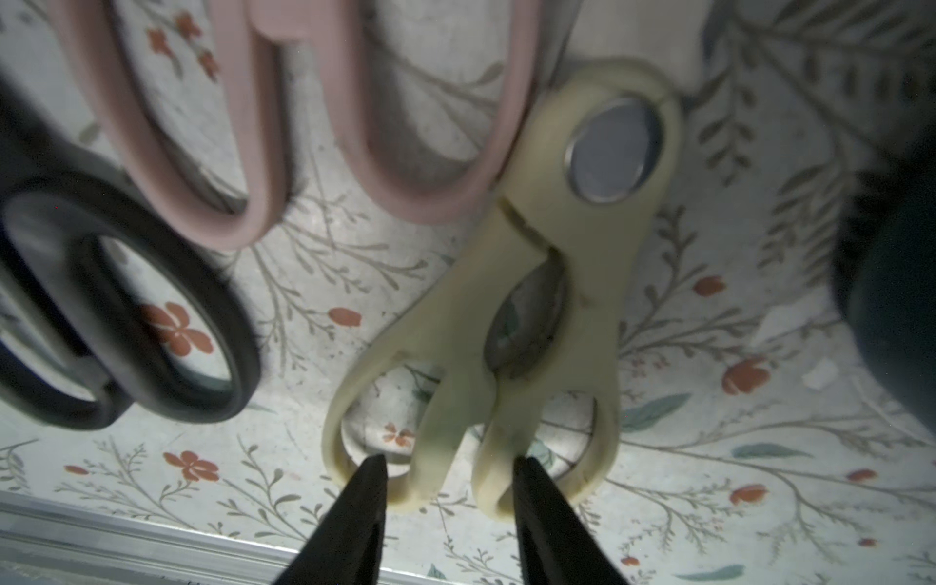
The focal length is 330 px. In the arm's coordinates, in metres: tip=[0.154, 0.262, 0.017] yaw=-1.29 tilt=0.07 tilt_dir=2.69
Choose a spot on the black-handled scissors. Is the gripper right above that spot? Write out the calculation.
Black-handled scissors: pixel (79, 334)
Going straight down, the gripper lands at: (455, 470)
Error right in the picture ≈ -0.098 m
Error up in the picture ≈ 0.038 m
Picture right, in the arm's axes = (cos(yaw), sin(yaw)) = (cos(-1.29), sin(-1.29)) = (0.277, -0.961)
Picture up, in the arm's axes = (-sin(yaw), cos(yaw)) = (0.961, 0.277)
Move = error right × picture right + error up × picture up = -0.098 × (0.277, -0.961) + 0.038 × (0.961, 0.277) = (0.009, 0.105) m
Target = tip + move = (0.154, 0.262) + (0.009, 0.105) = (0.163, 0.367) m
Length of the move = √(0.009² + 0.105²) = 0.105 m
Lined up (within 0.02 m)? 0.105 ≥ 0.02, so no
